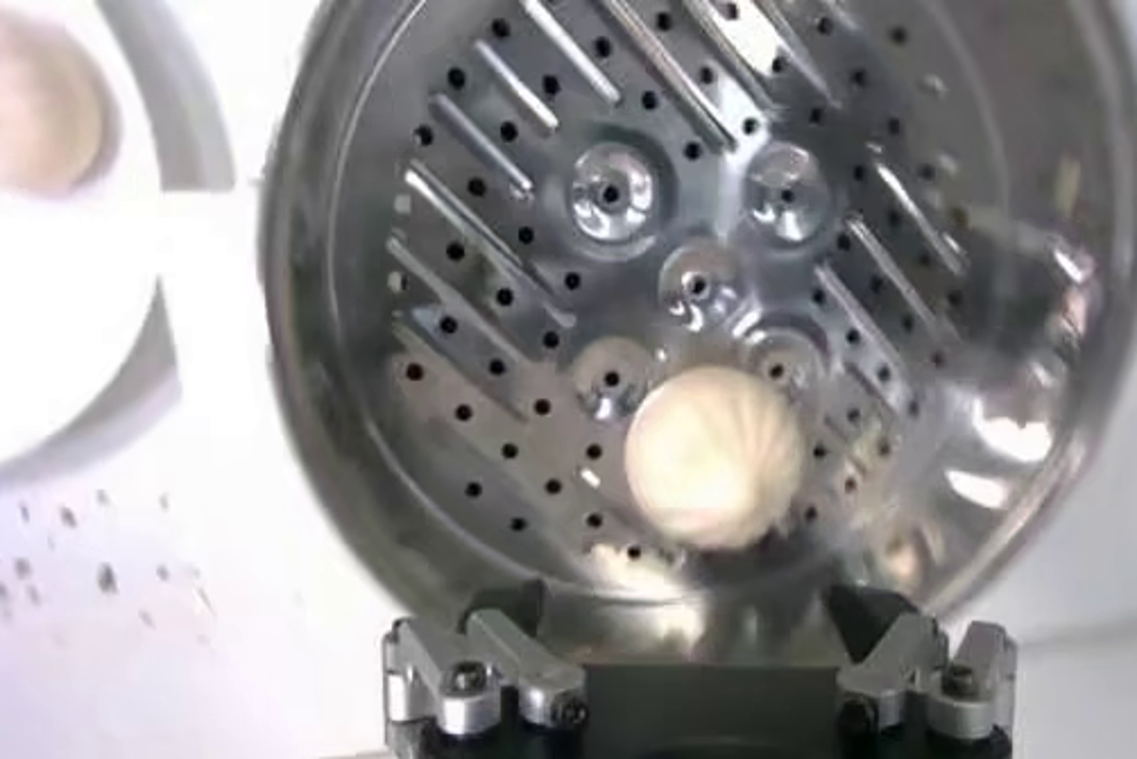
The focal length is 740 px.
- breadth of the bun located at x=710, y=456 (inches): 2.8
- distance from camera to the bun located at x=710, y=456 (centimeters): 28.7
